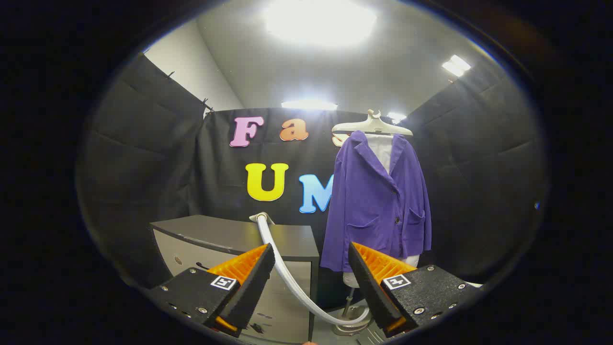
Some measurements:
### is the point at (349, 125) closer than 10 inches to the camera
No

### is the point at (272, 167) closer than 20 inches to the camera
No

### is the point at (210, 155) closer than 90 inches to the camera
Yes

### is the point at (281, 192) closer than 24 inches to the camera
No

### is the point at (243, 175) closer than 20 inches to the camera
No

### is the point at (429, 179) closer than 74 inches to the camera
Yes

